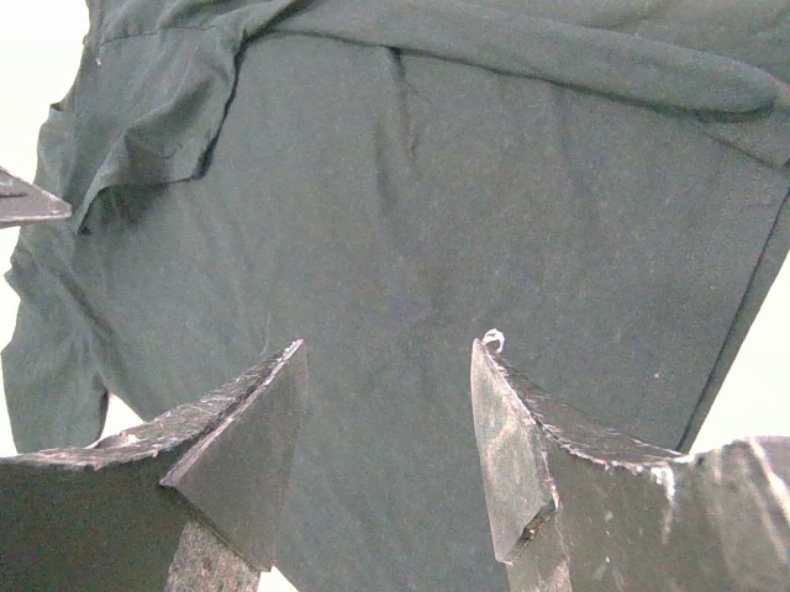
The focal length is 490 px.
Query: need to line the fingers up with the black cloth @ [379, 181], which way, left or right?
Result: left
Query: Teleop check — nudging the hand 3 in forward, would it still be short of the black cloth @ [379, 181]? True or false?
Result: true
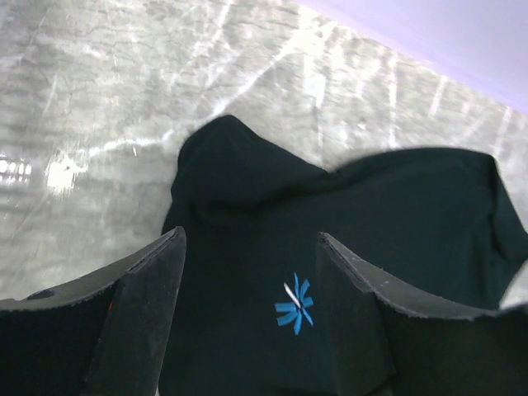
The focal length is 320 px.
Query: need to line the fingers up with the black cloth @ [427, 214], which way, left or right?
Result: right
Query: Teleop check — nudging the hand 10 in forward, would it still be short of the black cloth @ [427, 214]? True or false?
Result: false
